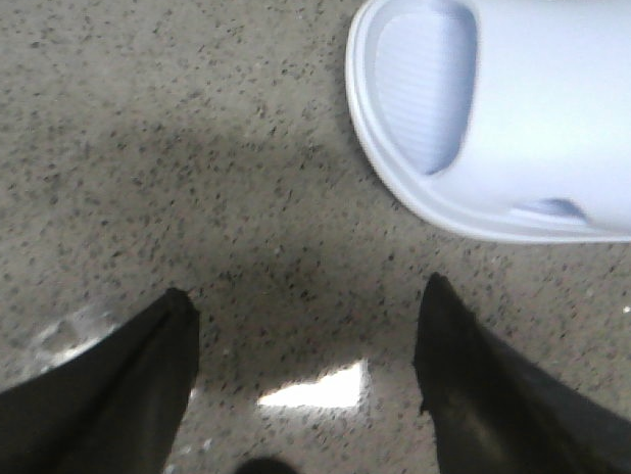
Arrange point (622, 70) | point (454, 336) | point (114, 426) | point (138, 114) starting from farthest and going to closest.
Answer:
1. point (138, 114)
2. point (622, 70)
3. point (454, 336)
4. point (114, 426)

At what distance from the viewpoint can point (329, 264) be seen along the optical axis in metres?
0.21

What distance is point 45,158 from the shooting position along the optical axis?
0.20 m

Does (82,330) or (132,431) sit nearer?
(132,431)

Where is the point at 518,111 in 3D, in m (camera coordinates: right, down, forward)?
(0.077, -0.048, 0.189)

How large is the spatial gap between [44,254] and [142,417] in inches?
5.43

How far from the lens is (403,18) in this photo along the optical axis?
0.21 metres

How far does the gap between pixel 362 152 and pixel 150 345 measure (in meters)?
0.15

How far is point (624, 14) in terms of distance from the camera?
0.18 m

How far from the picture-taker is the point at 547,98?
0.613 ft

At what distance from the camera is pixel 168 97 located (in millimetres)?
213

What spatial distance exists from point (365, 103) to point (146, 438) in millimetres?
148

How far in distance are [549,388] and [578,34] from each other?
15.8cm

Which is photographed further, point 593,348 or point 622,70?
point 593,348

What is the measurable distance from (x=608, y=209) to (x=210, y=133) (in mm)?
162

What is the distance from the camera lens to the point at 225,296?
20.7cm

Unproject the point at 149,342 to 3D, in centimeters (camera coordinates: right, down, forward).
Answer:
(-2.9, 1.9, 9.0)

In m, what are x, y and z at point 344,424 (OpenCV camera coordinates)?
(0.012, 0.076, 0.209)

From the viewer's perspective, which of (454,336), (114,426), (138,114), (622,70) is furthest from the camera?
(138,114)

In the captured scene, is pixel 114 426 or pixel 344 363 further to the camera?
pixel 344 363

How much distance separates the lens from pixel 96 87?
0.21 metres

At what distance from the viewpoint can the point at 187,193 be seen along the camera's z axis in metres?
0.21

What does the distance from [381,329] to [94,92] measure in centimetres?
15.7
